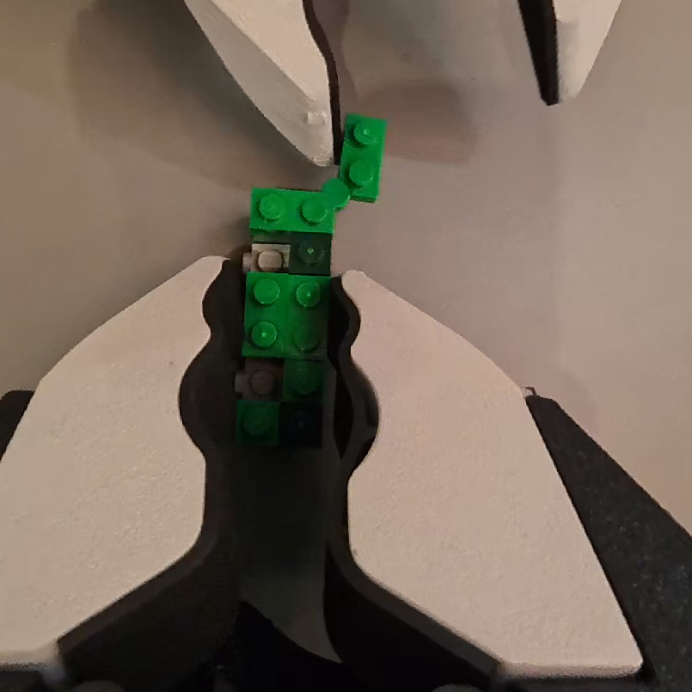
depth at the small green two-stud plate @ 364,155	0.13 m
the spot at pixel 470,272 camera depth	0.15 m
the spot at pixel 194,555 or the spot at pixel 303,464 in front	the spot at pixel 194,555
